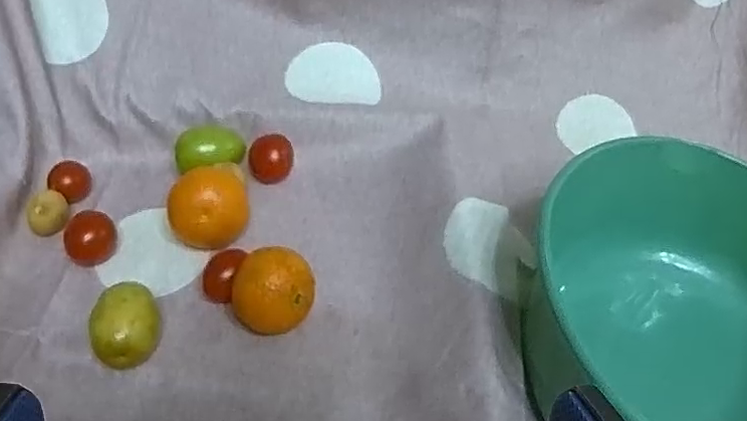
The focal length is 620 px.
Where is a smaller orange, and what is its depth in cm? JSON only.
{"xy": [275, 290], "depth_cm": 28.4}
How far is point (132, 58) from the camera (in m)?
0.40
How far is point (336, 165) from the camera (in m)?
0.39
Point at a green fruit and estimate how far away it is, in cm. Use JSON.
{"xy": [125, 322], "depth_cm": 27.4}
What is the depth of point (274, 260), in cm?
28.9
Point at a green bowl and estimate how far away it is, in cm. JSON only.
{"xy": [693, 290], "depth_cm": 30.9}
